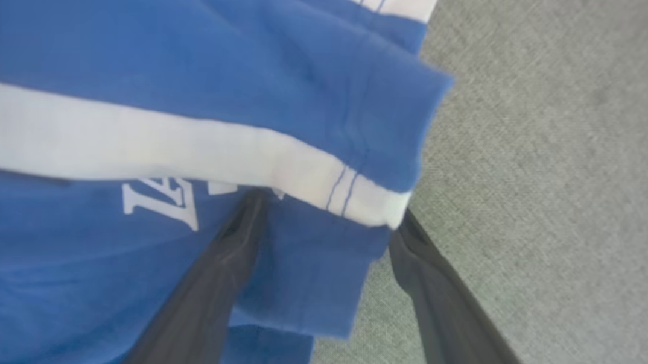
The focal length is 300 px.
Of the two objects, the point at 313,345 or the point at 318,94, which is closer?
the point at 318,94

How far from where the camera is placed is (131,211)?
0.088 m

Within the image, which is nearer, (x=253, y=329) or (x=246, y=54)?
(x=246, y=54)

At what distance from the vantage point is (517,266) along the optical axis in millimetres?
107

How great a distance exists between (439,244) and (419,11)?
7.2 centimetres

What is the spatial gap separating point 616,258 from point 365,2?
5.03 inches

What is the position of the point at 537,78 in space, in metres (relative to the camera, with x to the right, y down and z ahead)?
(0.067, -0.033, 0.094)

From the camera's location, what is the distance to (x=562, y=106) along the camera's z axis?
0.097 meters

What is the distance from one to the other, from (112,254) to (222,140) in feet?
0.164

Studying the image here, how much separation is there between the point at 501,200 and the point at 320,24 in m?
0.080

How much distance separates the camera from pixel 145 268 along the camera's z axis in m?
0.092

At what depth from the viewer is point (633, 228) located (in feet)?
0.362

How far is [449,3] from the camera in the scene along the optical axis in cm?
8.6

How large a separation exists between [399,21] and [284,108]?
3.9cm

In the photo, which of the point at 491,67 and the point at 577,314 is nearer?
the point at 491,67

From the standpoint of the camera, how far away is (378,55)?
79mm

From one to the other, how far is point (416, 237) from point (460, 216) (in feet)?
0.075

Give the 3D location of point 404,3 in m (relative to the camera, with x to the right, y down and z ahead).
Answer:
(0.022, -0.048, 0.079)

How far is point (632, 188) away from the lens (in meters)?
0.107

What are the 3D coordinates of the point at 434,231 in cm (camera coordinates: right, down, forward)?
(3.6, 1.6, 10.1)

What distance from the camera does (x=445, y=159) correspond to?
0.314ft
